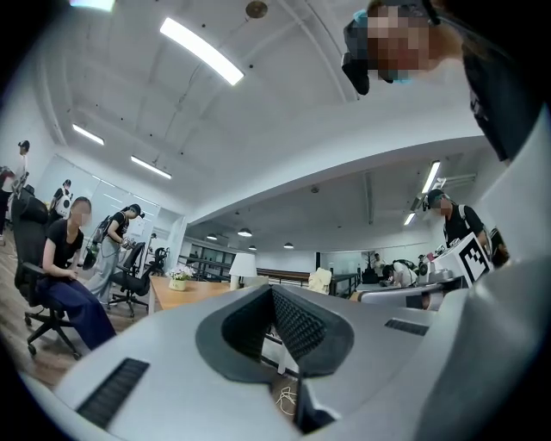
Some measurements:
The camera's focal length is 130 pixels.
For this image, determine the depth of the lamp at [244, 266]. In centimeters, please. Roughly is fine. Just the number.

88

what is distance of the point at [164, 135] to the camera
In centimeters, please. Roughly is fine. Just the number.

241

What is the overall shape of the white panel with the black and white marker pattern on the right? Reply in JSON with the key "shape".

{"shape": "square"}

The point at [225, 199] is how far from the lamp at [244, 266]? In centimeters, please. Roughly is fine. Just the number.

225

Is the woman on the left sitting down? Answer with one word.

Yes

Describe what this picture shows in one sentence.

A wide-angle view from a gripper shows a white-walled office with several people, black office chairs, a wooden table and bright ceiling lights.

